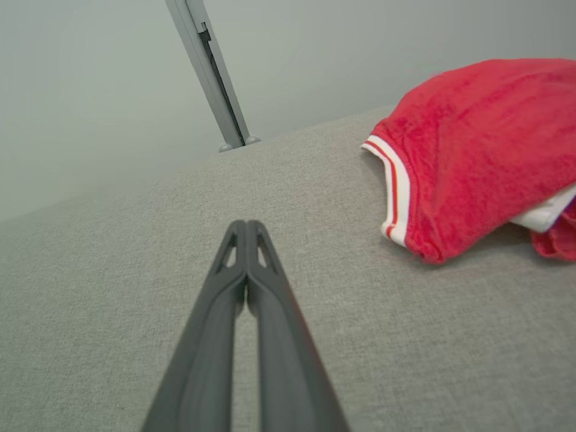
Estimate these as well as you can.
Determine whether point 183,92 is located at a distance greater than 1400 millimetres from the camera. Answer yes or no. no
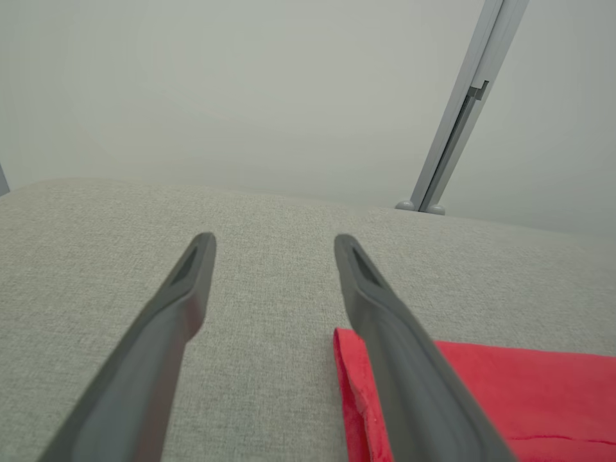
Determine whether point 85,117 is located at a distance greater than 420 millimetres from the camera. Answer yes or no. yes
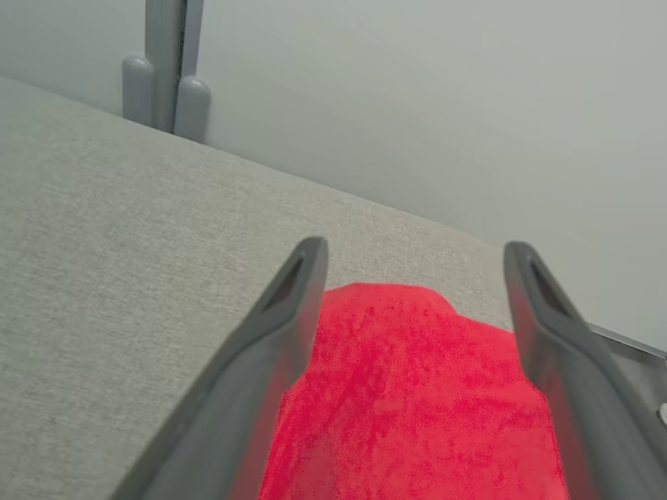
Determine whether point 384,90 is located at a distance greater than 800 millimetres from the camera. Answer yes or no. no
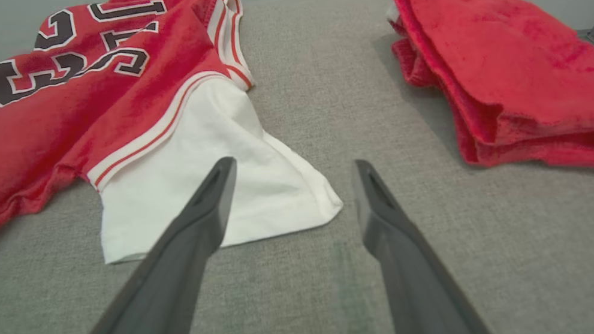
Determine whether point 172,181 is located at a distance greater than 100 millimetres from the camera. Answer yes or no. yes
